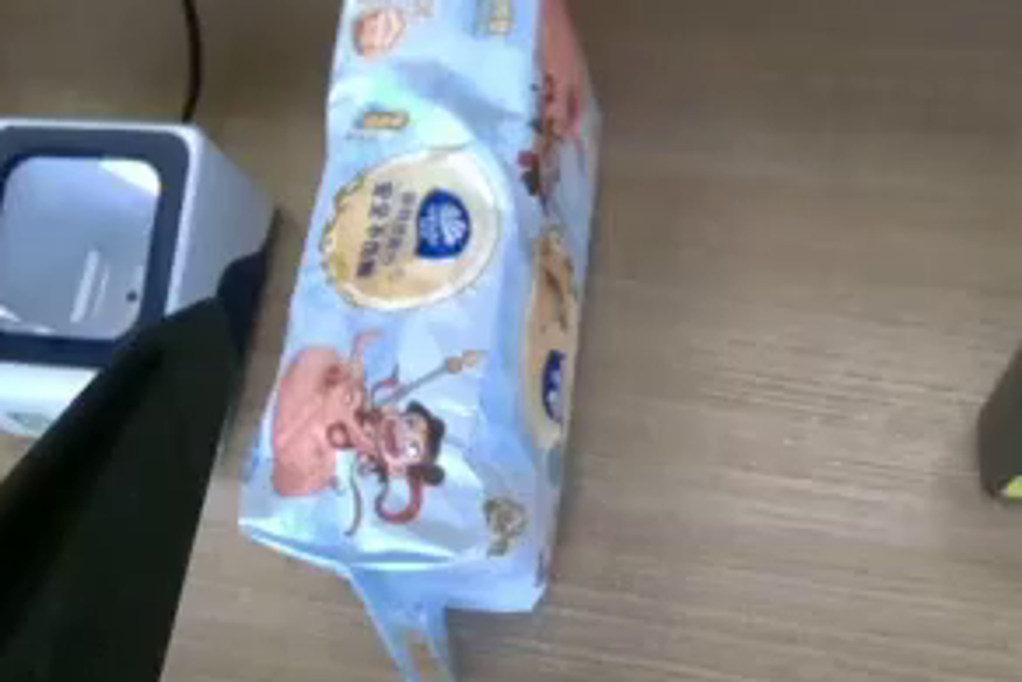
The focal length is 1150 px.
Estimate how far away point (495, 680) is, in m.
0.41
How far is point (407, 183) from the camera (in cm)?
36.3
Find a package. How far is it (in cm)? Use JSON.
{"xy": [404, 473], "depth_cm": 32.9}
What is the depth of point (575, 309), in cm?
42.5
